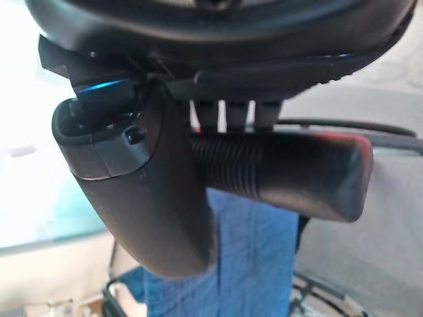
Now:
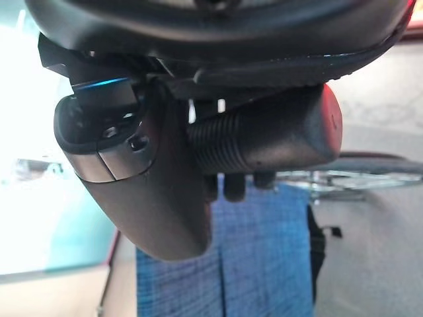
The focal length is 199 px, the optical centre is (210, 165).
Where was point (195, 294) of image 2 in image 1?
hidden
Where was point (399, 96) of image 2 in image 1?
[394, 53]
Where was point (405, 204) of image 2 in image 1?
[390, 162]
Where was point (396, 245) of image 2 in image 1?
[378, 200]
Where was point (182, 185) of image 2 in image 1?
on the gripper
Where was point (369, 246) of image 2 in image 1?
hidden
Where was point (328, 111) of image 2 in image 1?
moved
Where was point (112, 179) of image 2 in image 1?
on the gripper
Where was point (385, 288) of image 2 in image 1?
[366, 238]
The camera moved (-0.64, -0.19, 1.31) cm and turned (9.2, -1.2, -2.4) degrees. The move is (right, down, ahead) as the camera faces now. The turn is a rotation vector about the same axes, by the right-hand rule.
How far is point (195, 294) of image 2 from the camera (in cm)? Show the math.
In image 1: hidden, so can't triangulate
Depth by eye ≈ 18.0 cm
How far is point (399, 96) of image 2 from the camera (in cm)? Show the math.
In image 1: (394, 53)
Lens distortion: small
Corrected for the turn = (394, 53) rotated by (-9.2, 1.2, 2.4) degrees = (392, 97)
Parallax in x = 392 - 399 = -7 px, too small to triangulate
Depth by eye ≈ 65.2 cm
